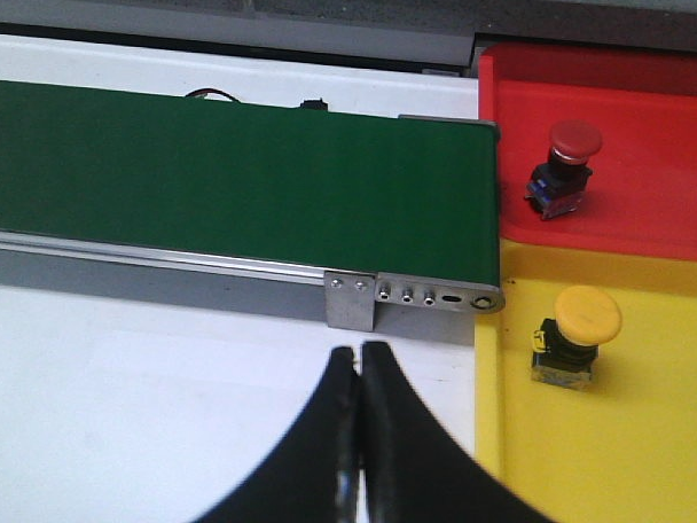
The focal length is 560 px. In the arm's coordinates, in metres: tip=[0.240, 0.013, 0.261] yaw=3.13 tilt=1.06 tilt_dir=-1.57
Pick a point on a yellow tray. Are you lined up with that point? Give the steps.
Yellow tray: pixel (628, 449)
Where the gripper would land if lowered vertically: below the image
Error right in the image: about 0.154 m
Error up in the image: about 0.075 m
Image right, in the arm's axes = (cos(yaw), sin(yaw)) = (cos(3.13), sin(3.13)) = (-1.000, 0.012)
Image up, in the arm's axes = (-sin(yaw), cos(yaw)) = (-0.012, -1.000)
Move = error right * image right + error up * image up = 0.154 * (-1.000, 0.012) + 0.075 * (-0.012, -1.000) = (-0.155, -0.073) m
Goal = tip + move = (0.240, 0.013) + (-0.155, -0.073) = (0.085, -0.060) m
Distance to move = sqrt((-0.155)^2 + (-0.073)^2) = 0.171 m
Lined up (within 0.02 m)? 0.171 >= 0.02, so no
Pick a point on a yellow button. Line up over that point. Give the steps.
Yellow button: pixel (587, 315)
Where the gripper would land if lowered vertically: below the image
Error right in the image: about 0.123 m
Error up in the image: about 0.123 m
Image right, in the arm's axes = (cos(yaw), sin(yaw)) = (cos(3.13), sin(3.13)) = (-1.000, 0.012)
Image up, in the arm's axes = (-sin(yaw), cos(yaw)) = (-0.012, -1.000)
Move = error right * image right + error up * image up = 0.123 * (-1.000, 0.012) + 0.123 * (-0.012, -1.000) = (-0.124, -0.122) m
Goal = tip + move = (0.240, 0.013) + (-0.124, -0.122) = (0.116, -0.109) m
Distance to move = sqrt((-0.124)^2 + (-0.122)^2) = 0.174 m
Already lined up (within 0.02 m)? 0.174 >= 0.02, so no
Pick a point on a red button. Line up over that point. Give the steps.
Red button: pixel (574, 138)
Where the gripper would land if lowered vertically: below the image
Error right in the image: about 0.151 m
Error up in the image: about 0.271 m
Image right, in the arm's axes = (cos(yaw), sin(yaw)) = (cos(3.13), sin(3.13)) = (-1.000, 0.012)
Image up, in the arm's axes = (-sin(yaw), cos(yaw)) = (-0.012, -1.000)
Move = error right * image right + error up * image up = 0.151 * (-1.000, 0.012) + 0.271 * (-0.012, -1.000) = (-0.154, -0.269) m
Goal = tip + move = (0.240, 0.013) + (-0.154, -0.269) = (0.086, -0.256) m
Distance to move = sqrt((-0.154)^2 + (-0.269)^2) = 0.310 m
Already lined up (within 0.02 m)? 0.310 >= 0.02, so no
